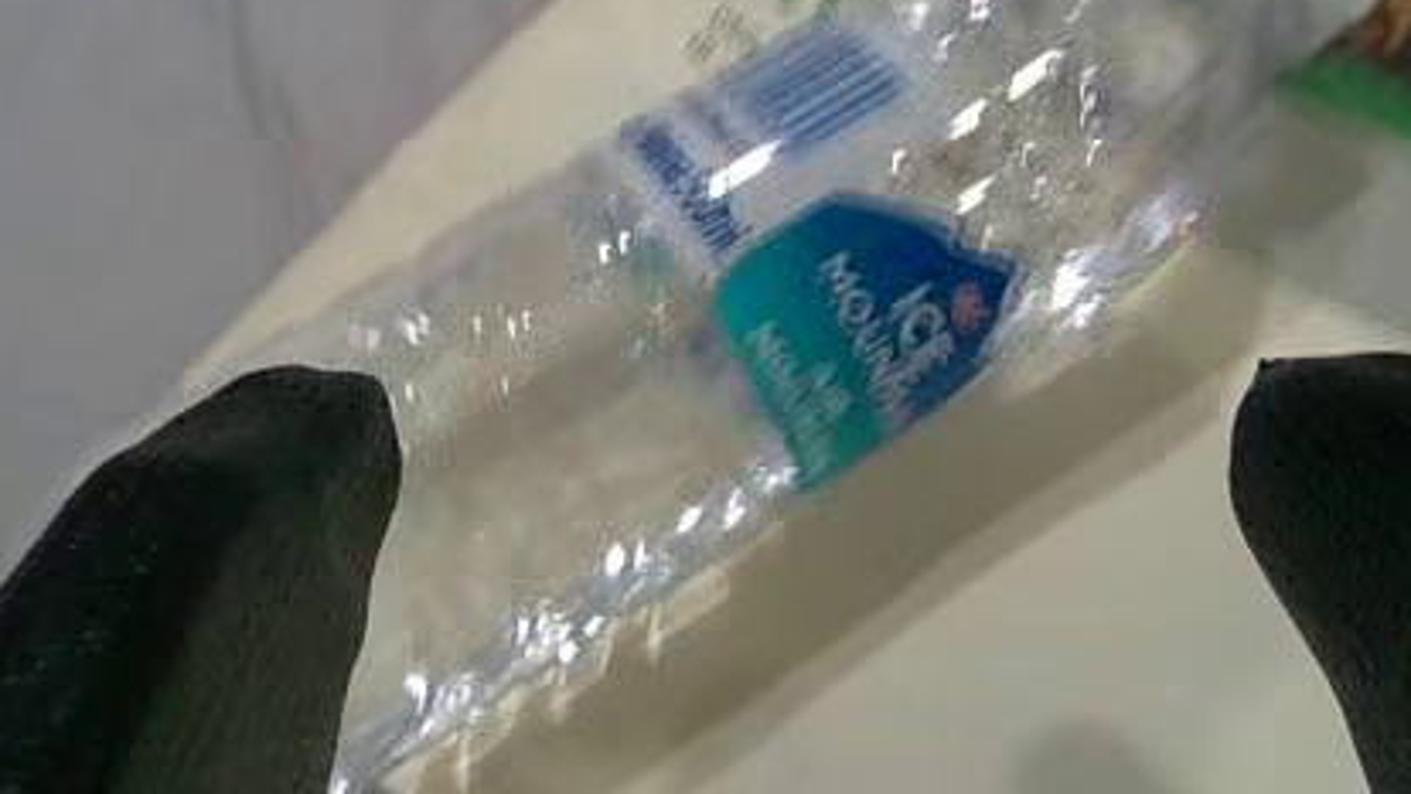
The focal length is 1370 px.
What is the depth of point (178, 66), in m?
0.255
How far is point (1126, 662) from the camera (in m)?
0.182
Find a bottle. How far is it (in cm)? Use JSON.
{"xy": [921, 192], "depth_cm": 16.7}
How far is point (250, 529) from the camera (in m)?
0.074
